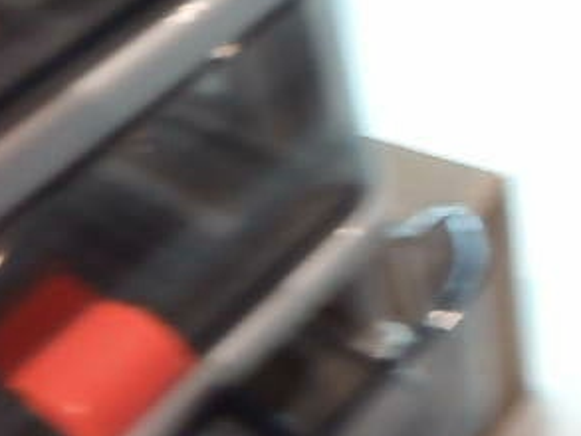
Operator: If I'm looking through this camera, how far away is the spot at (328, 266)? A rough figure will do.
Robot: Approx. 6 inches
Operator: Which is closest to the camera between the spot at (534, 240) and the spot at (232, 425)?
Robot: The spot at (232, 425)
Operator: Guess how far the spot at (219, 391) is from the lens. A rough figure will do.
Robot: Approx. 5 inches
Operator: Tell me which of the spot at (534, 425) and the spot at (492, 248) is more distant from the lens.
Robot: The spot at (534, 425)
